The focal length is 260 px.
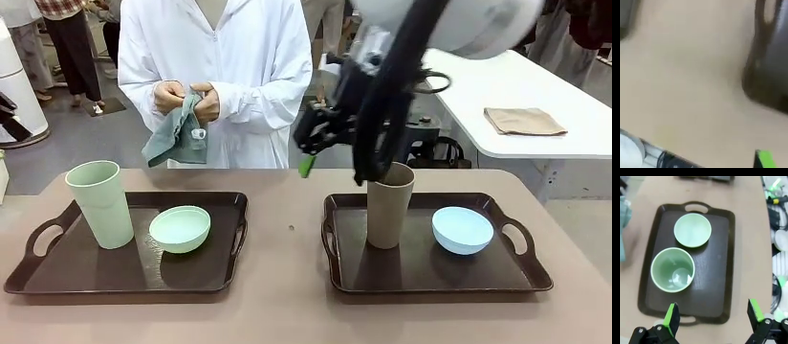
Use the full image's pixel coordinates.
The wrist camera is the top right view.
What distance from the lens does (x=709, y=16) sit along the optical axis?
0.359m

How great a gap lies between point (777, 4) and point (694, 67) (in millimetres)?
150

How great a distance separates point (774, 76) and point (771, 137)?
97 mm

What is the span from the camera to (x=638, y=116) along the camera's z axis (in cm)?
44.4

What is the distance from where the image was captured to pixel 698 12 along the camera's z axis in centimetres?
36.1

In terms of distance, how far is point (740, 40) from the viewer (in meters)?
0.358

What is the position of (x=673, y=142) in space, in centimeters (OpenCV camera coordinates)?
(-5.0, 9.9, 44.0)

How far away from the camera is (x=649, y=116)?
1.437 feet

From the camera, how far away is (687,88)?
40.2cm

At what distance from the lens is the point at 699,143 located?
0.427 m

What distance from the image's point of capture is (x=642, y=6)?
38.0 centimetres

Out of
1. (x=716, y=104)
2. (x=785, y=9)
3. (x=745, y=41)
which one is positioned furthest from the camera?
(x=716, y=104)

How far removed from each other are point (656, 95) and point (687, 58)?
0.084m

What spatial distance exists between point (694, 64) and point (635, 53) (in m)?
0.100

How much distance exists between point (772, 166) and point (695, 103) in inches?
11.42

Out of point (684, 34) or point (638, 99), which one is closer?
point (684, 34)

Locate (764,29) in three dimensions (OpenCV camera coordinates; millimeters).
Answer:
(78, -70, 329)

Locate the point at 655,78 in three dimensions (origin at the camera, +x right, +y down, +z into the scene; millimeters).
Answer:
(-76, -9, 412)

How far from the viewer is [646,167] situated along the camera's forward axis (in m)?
0.668

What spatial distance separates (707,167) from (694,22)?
0.242 meters

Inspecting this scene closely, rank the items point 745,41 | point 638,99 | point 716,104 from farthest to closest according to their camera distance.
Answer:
point 638,99, point 716,104, point 745,41

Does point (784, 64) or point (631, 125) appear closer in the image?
point (784, 64)
